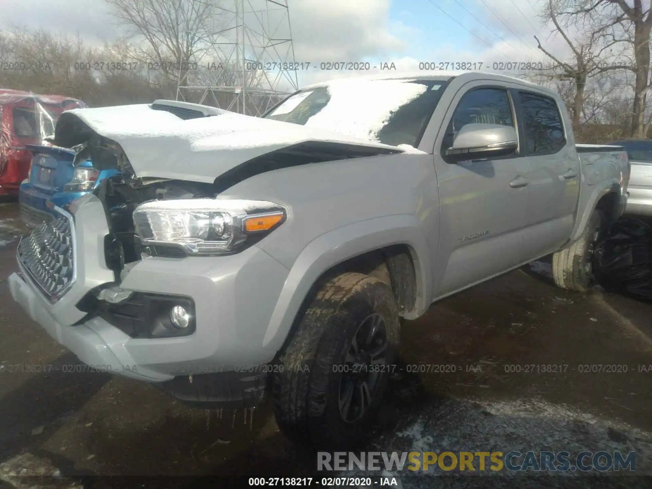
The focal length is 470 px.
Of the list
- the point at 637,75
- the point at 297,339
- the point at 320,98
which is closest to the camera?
the point at 297,339

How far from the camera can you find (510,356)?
133 inches

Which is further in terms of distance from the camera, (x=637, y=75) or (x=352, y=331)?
(x=637, y=75)

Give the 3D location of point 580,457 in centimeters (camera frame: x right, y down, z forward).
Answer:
(126, 105, 233)

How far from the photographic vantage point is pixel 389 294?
93.5 inches

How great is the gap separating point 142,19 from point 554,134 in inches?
1042

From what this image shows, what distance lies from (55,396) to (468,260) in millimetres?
2591

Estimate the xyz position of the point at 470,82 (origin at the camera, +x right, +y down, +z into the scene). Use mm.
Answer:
(955, -1067, 3121)

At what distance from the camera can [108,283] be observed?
1910mm

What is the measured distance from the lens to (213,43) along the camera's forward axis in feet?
63.5

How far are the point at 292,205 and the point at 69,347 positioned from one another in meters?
1.15

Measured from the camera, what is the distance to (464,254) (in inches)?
117

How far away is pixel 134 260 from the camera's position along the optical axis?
6.79 feet

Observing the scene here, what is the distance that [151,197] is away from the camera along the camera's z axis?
81.4 inches

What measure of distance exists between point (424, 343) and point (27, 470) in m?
2.53

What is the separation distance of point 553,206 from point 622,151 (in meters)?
1.97

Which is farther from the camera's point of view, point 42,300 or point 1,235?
point 1,235

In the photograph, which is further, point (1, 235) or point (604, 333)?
point (1, 235)

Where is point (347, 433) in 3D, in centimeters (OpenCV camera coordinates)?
(10, 88, 221)

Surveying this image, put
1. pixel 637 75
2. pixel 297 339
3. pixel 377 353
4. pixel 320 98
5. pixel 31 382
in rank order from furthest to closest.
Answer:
pixel 637 75, pixel 320 98, pixel 31 382, pixel 377 353, pixel 297 339

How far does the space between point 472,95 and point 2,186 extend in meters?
7.10

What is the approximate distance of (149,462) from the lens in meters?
2.22

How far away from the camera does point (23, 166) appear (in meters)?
7.19
